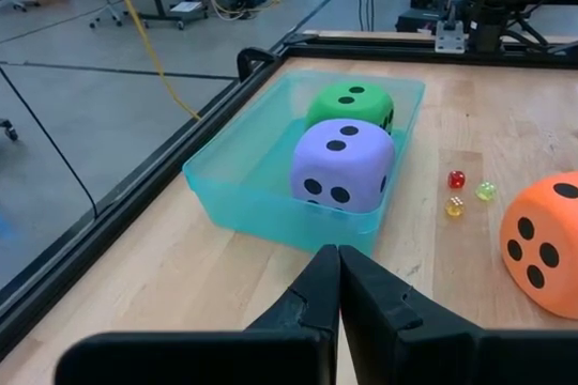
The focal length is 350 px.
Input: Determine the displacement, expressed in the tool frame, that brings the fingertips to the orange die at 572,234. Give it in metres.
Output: right 0.159, down 0.042 and forward 0.100
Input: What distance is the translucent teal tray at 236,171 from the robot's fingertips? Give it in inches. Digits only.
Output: 11.5
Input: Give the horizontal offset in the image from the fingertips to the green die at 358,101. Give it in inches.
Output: right 1.7
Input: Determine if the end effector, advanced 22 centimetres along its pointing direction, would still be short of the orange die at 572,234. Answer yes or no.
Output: no
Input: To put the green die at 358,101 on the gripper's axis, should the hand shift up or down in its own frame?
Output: up
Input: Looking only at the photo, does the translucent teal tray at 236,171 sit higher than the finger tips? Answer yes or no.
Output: yes
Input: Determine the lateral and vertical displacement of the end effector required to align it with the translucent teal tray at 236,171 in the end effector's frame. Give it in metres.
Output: left 0.087 and down 0.050
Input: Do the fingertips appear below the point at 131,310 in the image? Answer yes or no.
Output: no
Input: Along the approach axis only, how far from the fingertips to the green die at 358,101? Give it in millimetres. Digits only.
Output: 276
